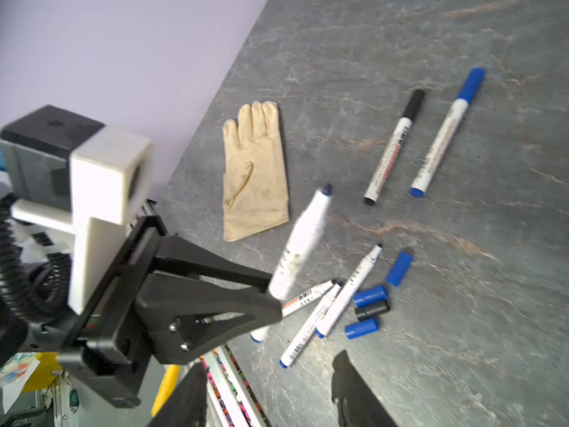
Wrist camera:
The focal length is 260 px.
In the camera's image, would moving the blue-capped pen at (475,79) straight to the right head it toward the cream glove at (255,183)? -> No
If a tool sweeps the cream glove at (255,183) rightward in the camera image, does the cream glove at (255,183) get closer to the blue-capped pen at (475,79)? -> Yes
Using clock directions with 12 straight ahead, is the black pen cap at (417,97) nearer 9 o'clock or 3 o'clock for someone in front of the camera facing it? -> 9 o'clock
